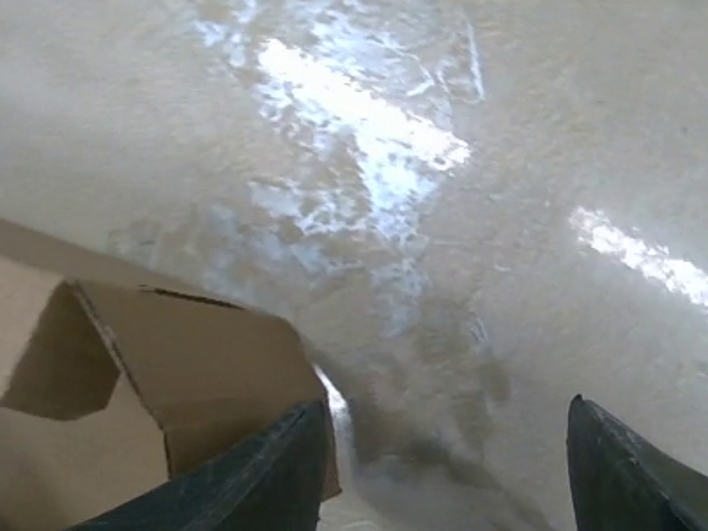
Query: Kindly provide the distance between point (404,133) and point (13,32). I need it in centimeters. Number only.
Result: 13.0
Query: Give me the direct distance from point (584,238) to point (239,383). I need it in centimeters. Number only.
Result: 9.3
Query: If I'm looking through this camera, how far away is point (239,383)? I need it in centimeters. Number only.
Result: 15.2
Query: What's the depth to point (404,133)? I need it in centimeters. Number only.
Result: 19.3
